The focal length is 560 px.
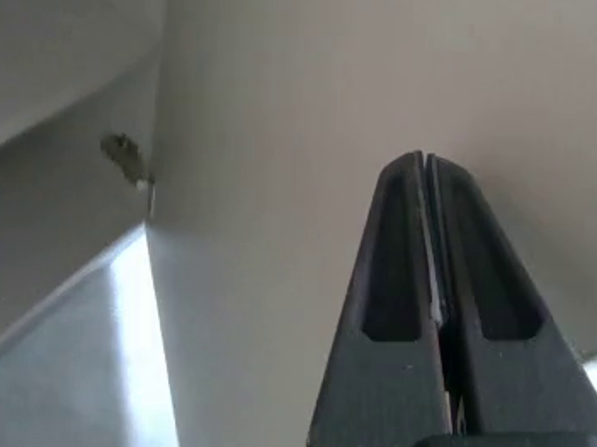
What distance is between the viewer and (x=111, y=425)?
2.260 feet

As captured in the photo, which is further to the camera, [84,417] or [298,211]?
[84,417]

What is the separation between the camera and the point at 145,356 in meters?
0.738

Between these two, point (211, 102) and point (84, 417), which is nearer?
point (211, 102)

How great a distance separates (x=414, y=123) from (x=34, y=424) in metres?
0.648

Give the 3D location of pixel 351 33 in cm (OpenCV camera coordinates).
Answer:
(1.8, -6.5, 18.5)

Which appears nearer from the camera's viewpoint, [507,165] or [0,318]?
[507,165]

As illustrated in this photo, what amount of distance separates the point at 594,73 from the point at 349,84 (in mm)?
98

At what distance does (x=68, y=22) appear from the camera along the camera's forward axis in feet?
1.568

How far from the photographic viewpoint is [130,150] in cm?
63.7

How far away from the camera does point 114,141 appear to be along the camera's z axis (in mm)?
646

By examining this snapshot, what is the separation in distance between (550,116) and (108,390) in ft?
2.257

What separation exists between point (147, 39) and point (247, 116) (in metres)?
0.250

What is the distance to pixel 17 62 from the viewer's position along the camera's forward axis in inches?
17.42

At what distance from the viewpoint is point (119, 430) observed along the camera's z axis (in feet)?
2.263

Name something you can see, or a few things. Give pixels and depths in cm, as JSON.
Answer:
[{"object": "pale cupboard panel", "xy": [557, 75], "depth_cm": 11.3}]

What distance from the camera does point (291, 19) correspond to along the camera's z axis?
0.226 m

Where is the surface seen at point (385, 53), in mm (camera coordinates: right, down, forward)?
(27, -53, 169)
